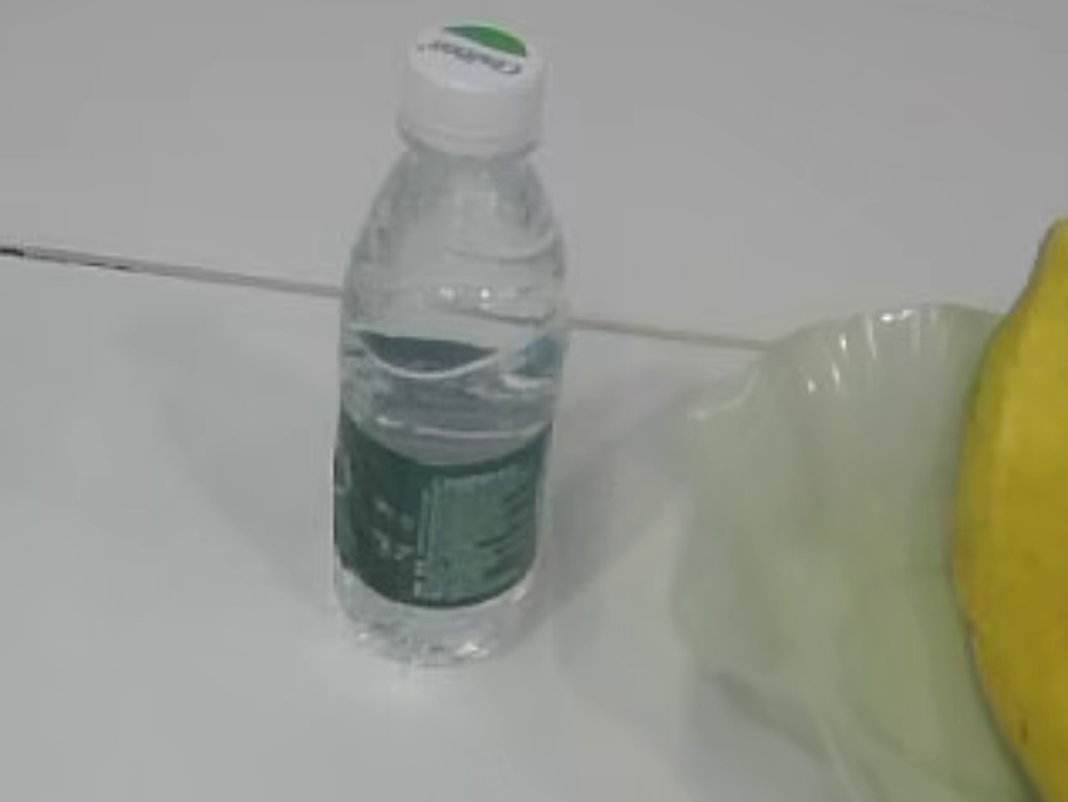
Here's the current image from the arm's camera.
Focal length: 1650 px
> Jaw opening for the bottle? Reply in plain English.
Somewhere near 0.054 m.
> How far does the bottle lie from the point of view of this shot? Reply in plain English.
It's roughly 0.392 m from the lens.
